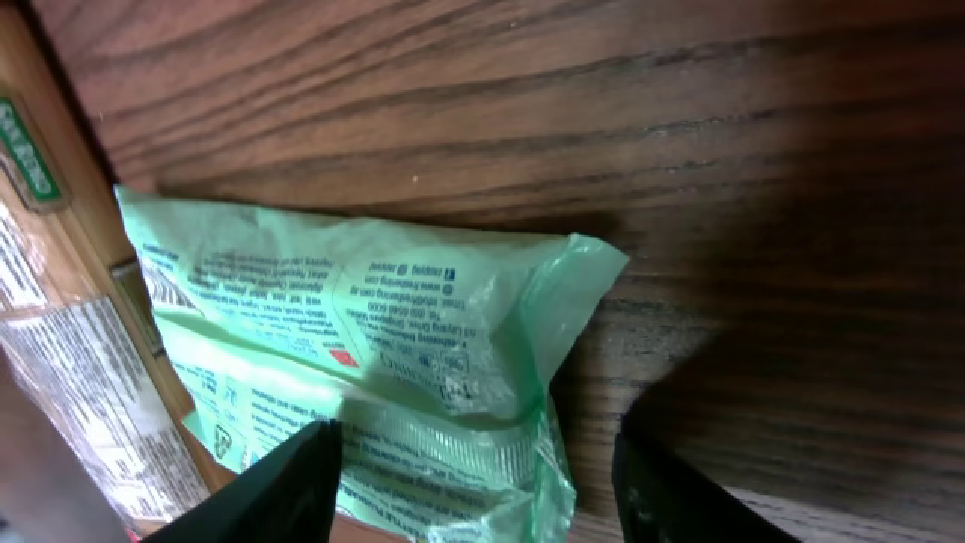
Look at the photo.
**Question:** In the wrist view, how should the gripper be shifted to sit in line with the green packet?
**Answer:** Left by 0.8 in / up by 0.9 in

